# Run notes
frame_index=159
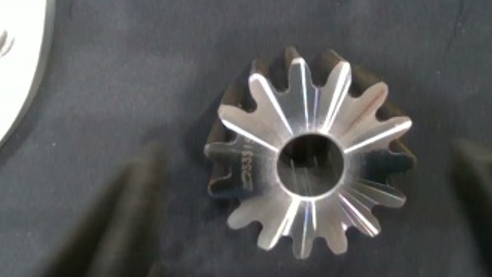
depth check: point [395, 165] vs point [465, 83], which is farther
Point [465, 83] is further away.

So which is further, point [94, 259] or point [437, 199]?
Looks like point [437, 199].

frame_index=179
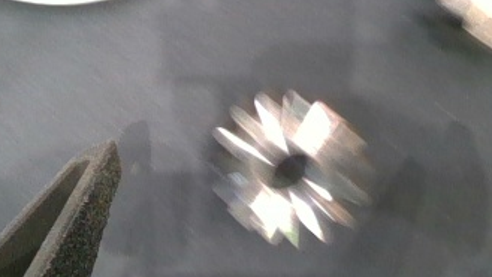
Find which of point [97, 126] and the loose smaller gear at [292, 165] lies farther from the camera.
Point [97, 126] is further.

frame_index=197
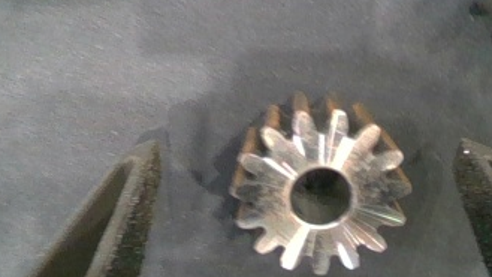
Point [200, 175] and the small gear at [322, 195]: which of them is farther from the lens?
Point [200, 175] is further away.

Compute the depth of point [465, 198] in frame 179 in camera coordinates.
It's 15.8 centimetres away.

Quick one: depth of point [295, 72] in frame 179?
15.3 centimetres, roughly.

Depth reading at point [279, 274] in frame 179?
I'd say 17.0 centimetres.

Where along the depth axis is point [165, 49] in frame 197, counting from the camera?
That's 13.1 centimetres.

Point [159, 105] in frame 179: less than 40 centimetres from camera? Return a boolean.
true

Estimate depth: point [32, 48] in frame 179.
15.9 centimetres, roughly.

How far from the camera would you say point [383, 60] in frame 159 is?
Looks like 13.7 centimetres.

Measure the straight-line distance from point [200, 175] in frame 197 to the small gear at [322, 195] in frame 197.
Straight line: 3.9 centimetres.

